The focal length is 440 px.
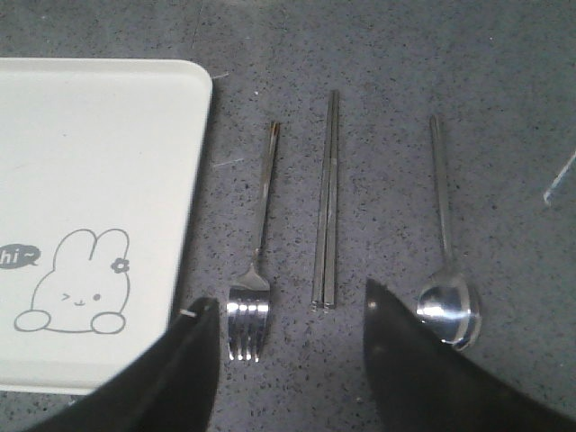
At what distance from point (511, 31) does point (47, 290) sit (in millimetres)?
435

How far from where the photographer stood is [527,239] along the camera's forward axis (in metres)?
0.29

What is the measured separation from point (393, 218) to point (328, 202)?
0.150 feet

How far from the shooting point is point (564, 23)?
1.352 feet

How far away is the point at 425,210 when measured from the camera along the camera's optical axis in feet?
1.01

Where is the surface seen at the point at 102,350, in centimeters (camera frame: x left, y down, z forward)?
(10.7, 8.5, 26.2)

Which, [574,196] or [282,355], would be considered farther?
[574,196]

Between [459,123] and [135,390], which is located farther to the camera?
[459,123]

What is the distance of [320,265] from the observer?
288 mm

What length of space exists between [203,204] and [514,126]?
246 millimetres

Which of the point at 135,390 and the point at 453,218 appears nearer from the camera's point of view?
the point at 135,390

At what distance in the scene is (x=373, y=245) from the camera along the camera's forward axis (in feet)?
0.97

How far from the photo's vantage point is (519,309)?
0.887ft

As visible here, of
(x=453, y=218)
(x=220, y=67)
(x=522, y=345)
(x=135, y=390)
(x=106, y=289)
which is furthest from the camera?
(x=220, y=67)

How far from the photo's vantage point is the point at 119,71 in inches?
15.23

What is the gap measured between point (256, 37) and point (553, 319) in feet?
1.08

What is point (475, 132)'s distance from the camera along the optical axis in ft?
1.13

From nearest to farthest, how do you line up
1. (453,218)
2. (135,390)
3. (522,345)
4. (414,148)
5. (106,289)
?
1. (135,390)
2. (522,345)
3. (106,289)
4. (453,218)
5. (414,148)

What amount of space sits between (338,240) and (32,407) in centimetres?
20.4

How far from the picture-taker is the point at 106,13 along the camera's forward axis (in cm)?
44.1

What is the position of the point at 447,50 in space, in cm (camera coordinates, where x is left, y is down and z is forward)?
(-14.5, -13.8, 39.8)

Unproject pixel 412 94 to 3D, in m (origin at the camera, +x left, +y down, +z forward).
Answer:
(-0.106, -0.092, 0.370)

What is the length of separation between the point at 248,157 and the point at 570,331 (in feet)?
0.78
